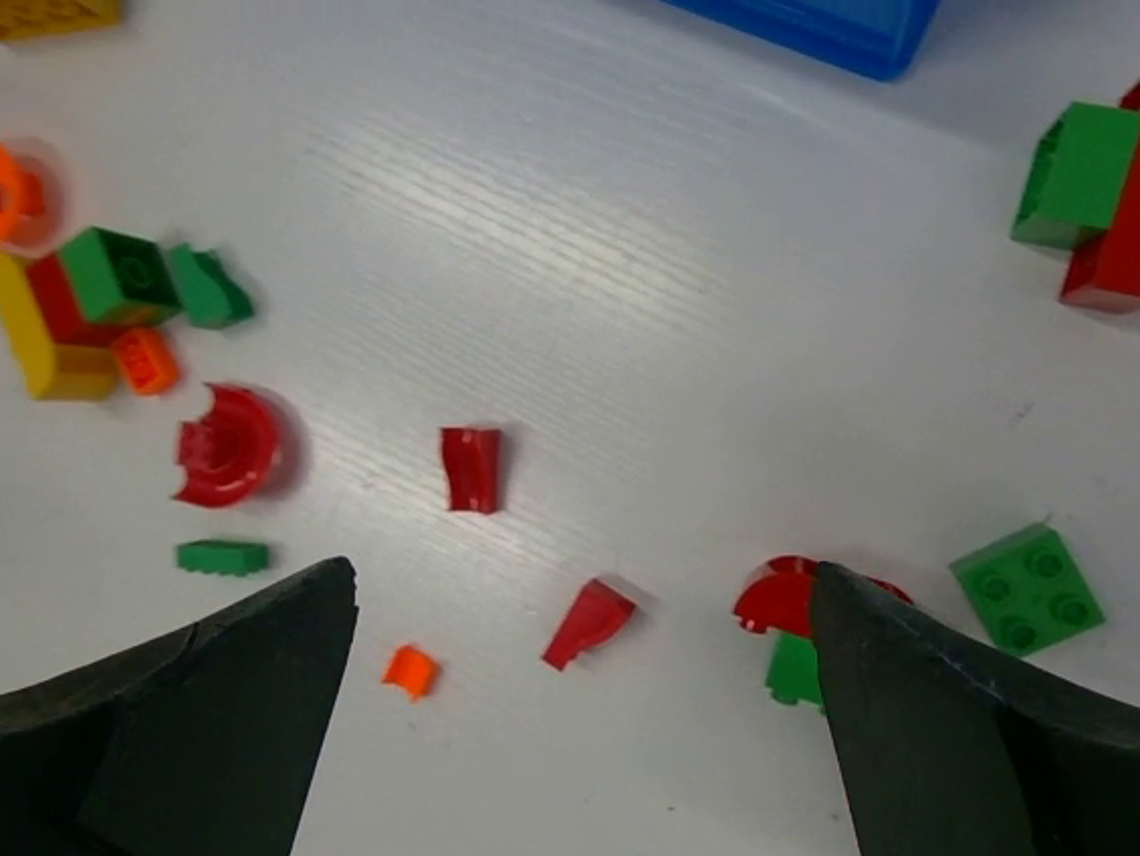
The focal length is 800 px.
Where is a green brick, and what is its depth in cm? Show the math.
Pixel: (1023, 584)
Edges: (999, 540), (1055, 643)
Size in the image = √((1055 - 999)² + (643 - 540)²) = 117 px
Physical size ≈ 3.5 cm
Depth = focal length · physical size / size in the image = 800 · 3.5 / 117 = 23.9 cm
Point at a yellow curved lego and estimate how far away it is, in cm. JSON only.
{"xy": [59, 372], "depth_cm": 31.1}
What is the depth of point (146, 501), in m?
0.340
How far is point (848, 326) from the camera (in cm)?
26.5
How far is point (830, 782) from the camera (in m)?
0.279
